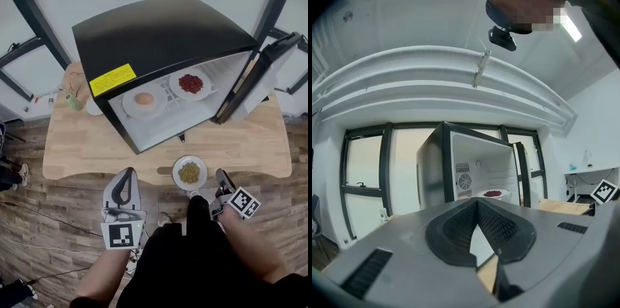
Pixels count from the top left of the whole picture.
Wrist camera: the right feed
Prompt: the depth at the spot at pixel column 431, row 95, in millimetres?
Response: approximately 923 millimetres

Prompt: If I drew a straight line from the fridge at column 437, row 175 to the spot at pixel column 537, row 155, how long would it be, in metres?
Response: approximately 2.005 metres

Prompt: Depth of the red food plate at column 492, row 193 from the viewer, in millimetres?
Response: approximately 412 millimetres

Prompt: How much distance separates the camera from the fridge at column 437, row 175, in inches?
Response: approximately 8.4 inches

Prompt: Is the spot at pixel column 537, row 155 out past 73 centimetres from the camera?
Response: yes

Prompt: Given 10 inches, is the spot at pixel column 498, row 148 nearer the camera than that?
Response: no

